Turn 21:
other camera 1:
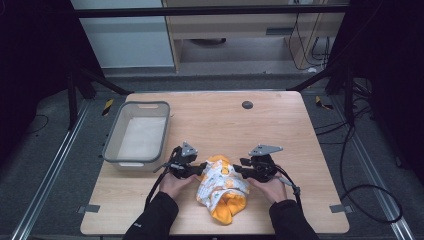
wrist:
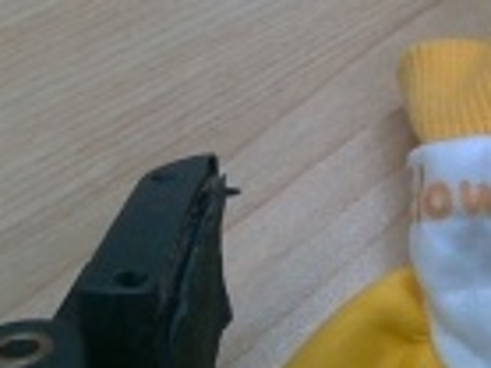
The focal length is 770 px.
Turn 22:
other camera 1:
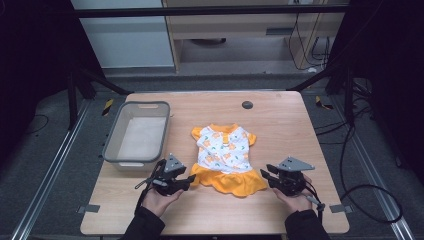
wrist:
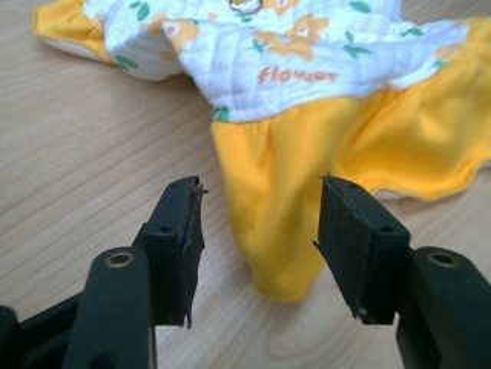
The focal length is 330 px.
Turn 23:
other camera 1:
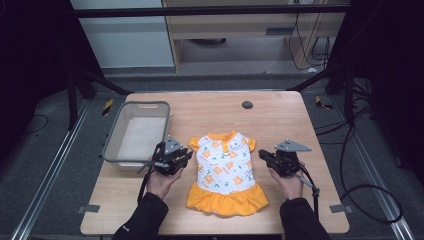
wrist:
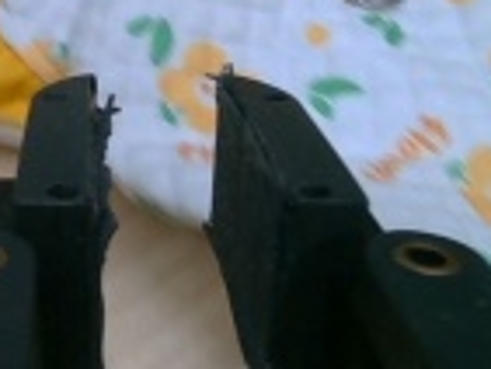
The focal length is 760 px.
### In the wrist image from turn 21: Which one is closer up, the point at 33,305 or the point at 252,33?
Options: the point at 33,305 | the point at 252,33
the point at 33,305

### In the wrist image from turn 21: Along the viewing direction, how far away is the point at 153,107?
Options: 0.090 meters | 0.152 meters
0.152 meters

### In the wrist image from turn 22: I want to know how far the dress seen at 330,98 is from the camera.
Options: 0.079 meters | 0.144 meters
0.144 meters

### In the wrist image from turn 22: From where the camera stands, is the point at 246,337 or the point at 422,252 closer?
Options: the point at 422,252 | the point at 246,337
the point at 422,252

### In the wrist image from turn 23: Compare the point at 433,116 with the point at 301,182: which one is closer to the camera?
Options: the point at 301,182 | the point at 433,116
the point at 301,182

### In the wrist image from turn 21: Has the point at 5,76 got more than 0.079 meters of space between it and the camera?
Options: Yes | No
Yes

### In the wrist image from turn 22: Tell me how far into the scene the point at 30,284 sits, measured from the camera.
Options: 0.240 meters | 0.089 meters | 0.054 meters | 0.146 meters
0.146 meters

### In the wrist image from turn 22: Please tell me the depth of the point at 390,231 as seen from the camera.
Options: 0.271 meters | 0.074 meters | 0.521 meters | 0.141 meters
0.074 meters

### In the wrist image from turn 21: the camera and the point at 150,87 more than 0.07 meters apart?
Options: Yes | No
Yes

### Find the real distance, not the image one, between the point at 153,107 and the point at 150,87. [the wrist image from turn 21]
0.005 meters

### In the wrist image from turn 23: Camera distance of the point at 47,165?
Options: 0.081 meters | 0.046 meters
0.081 meters

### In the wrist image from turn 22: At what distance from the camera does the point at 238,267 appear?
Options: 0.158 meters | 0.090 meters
0.158 meters

